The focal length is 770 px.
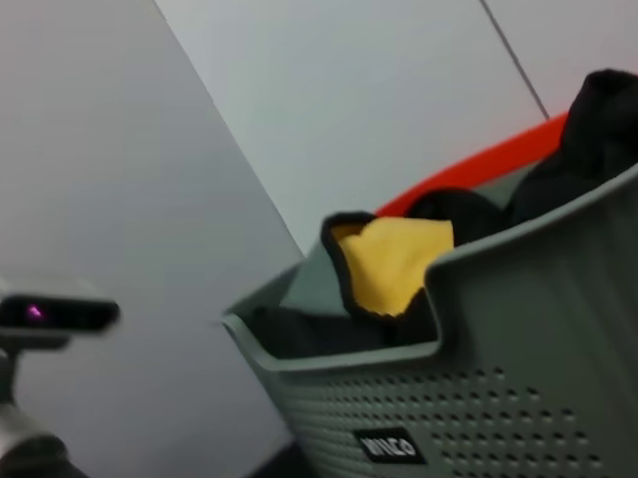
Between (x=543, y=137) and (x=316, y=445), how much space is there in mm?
286

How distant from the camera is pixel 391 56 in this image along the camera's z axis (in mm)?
689

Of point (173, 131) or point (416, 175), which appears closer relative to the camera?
point (416, 175)

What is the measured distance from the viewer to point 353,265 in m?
0.500

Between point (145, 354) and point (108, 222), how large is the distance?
14.7 centimetres

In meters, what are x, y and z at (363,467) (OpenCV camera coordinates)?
(0.027, 0.140, 0.472)

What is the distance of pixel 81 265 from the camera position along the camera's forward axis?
2.621 ft

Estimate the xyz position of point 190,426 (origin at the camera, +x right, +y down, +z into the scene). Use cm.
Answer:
(-13.6, 20.0, 81.2)

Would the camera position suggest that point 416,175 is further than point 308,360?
Yes

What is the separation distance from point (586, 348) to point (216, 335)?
0.603 m

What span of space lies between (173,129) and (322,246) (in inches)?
16.72

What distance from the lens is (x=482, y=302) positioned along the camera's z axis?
306 mm

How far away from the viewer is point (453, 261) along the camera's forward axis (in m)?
0.298

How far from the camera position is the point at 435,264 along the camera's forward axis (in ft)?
0.991

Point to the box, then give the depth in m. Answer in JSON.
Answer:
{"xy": [540, 359], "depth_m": 0.305}

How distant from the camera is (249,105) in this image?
871mm

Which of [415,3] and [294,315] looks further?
[415,3]

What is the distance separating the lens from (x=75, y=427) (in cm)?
75.9
